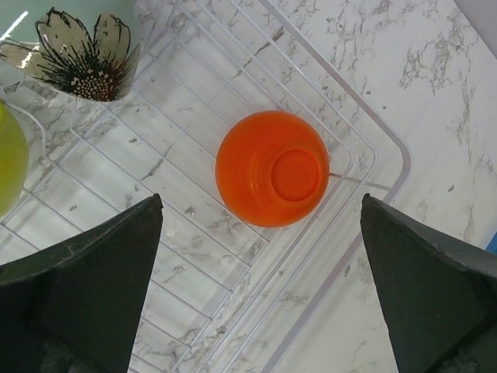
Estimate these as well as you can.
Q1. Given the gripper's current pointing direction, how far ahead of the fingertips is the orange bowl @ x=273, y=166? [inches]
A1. 3.8

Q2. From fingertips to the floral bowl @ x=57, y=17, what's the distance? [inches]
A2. 6.2

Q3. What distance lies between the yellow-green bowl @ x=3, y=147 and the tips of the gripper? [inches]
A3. 7.0

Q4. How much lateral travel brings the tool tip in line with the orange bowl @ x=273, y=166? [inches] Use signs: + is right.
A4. 0.4

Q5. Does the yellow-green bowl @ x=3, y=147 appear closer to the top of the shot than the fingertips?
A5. yes

